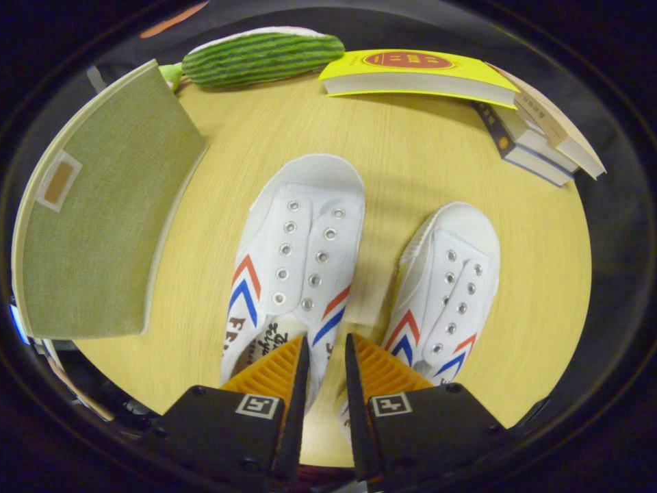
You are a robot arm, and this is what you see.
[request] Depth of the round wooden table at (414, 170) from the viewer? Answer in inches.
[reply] 8.3 inches
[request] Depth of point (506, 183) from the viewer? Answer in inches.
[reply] 8.2 inches
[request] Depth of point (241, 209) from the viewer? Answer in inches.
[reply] 7.7 inches
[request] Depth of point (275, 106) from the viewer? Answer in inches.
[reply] 10.0 inches
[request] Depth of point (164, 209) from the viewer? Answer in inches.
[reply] 7.5 inches
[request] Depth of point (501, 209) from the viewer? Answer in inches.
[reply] 7.8 inches
